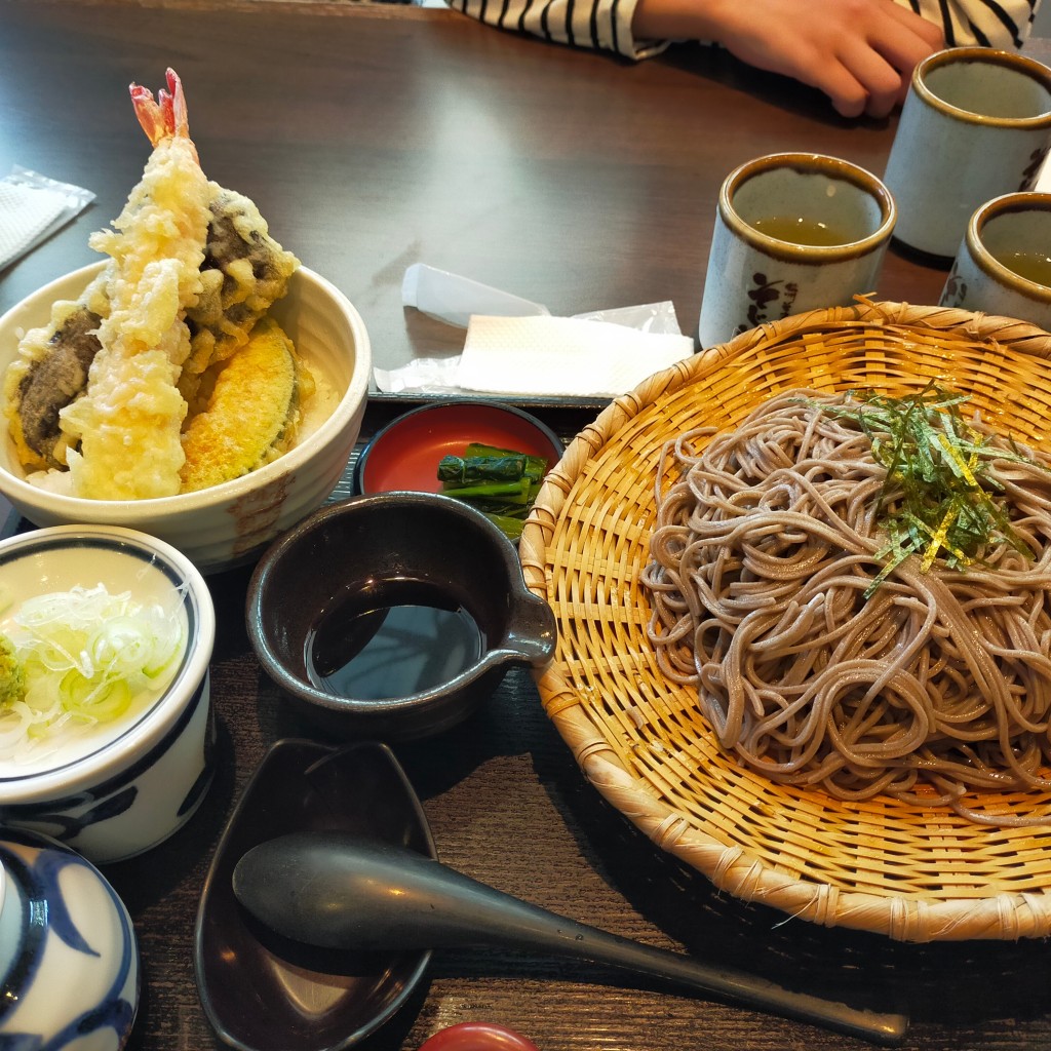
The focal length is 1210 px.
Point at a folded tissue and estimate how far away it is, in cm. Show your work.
Location: (534, 343)
Endpoints: (374, 371), (692, 352)
Apparent size = √((692 - 374)² + (371 - 352)²) = 319 px
Actual size ≈ 14.3 cm
Depth = focal length × actual size / apparent size = 1210 × 14.3 / 319 = 54.2 cm
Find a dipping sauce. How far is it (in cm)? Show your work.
Location: (392, 641)
Endpoints: (306, 658), (478, 626)
Apparent size = √((478 - 306)² + (658 - 626)²) = 175 px
Actual size ≈ 6.1 cm
Depth = focal length × actual size / apparent size = 1210 × 6.1 / 175 = 42.2 cm
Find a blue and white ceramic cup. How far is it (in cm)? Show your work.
Location: (792, 242)
Endpoints: (698, 328), (874, 177)
Apparent size = √((874 - 698)² + (328 - 177)²) = 232 px
Actual size ≈ 9.7 cm
Depth = focal length × actual size / apparent size = 1210 × 9.7 / 232 = 50.6 cm
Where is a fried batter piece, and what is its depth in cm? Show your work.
Location: (144, 318)
Endpoints: (116, 498), (172, 73)
Apparent size = √((172 - 116)² + (498 - 73)²) = 429 px
Actual size ≈ 14.6 cm
Depth = focal length × actual size / apparent size = 1210 × 14.6 / 429 = 41.2 cm
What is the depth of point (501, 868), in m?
0.387
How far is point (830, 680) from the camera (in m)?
0.402
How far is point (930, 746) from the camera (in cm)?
40.7
